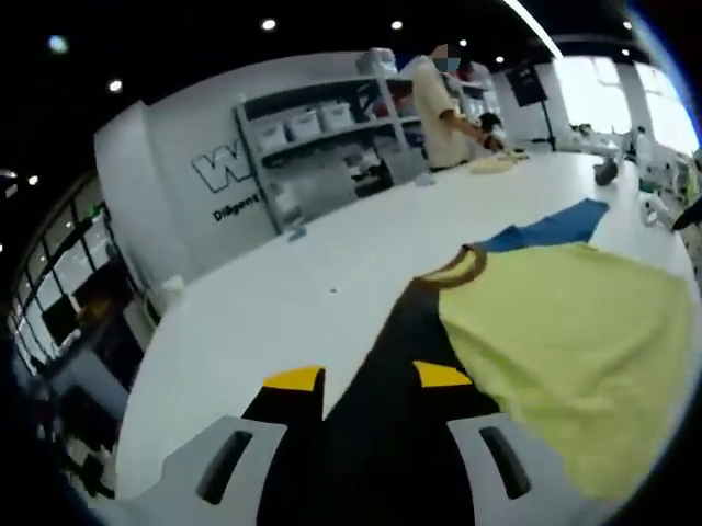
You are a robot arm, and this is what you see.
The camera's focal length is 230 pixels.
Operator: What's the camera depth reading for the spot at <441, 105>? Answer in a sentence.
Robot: The image puts the spot at <441, 105> at a depth of 1.00 meters.
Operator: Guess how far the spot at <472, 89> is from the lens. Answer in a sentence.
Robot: Judging by eye, the spot at <472, 89> is 2.85 meters from the camera.
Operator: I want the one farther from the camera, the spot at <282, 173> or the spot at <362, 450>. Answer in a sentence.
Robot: Between the spot at <282, 173> and the spot at <362, 450>, the more distant from the lens is the spot at <282, 173>.
